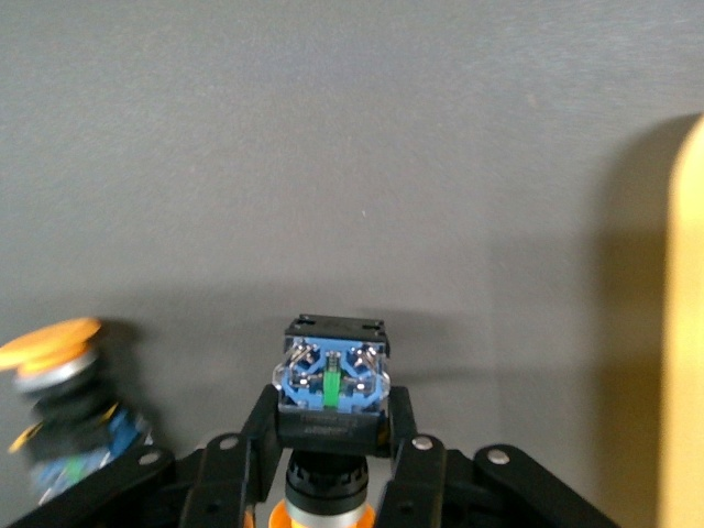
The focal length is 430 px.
In camera coordinates, the yellow-capped button located at 330,391 has a depth of 141 mm.
Looking through the camera, point 174,149 is about 184 mm away.
Straight-line distance, point 576,99 to point 222,507: 187 mm.
Of the two, point 222,507 and point 674,251, the farther is point 674,251.
The depth of point 576,99 is 172 mm.
